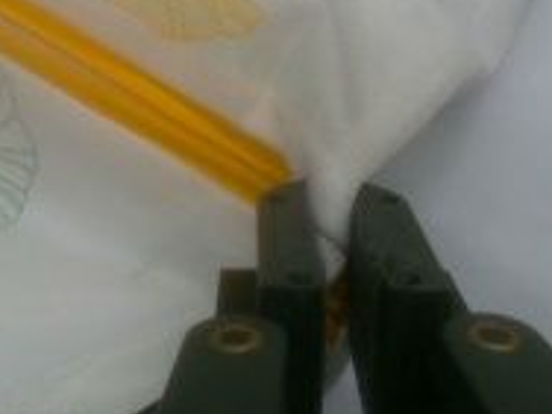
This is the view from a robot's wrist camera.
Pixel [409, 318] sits 0.075 metres from the camera.
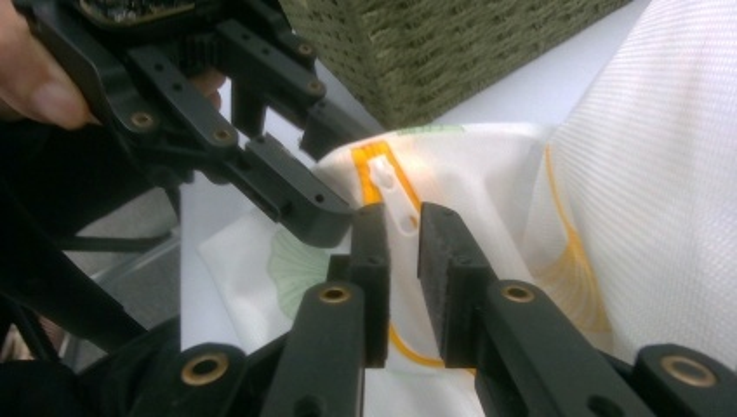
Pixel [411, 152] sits 0.098 metres from the camera.
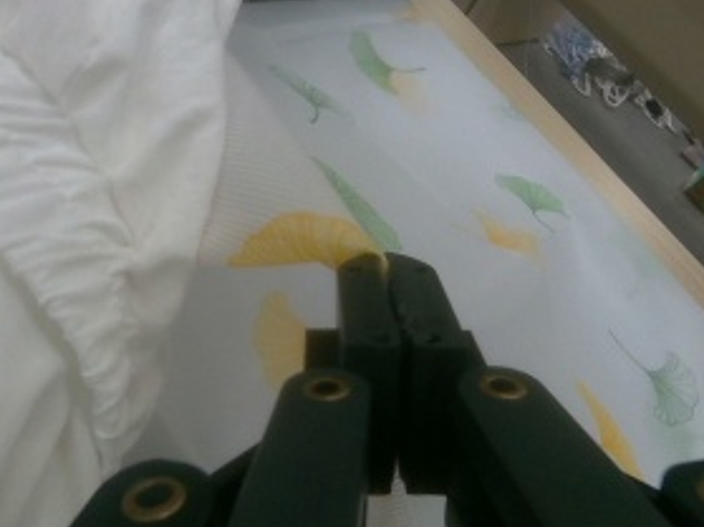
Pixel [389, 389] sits 0.079 metres from the camera.
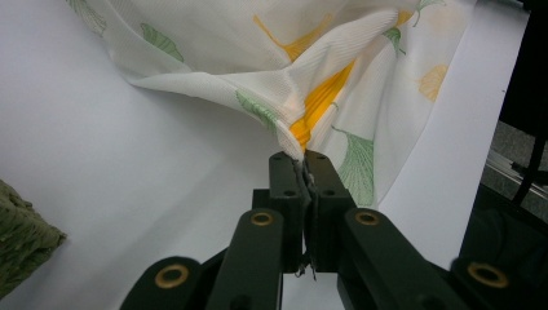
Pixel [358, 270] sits 0.062 metres from the camera.
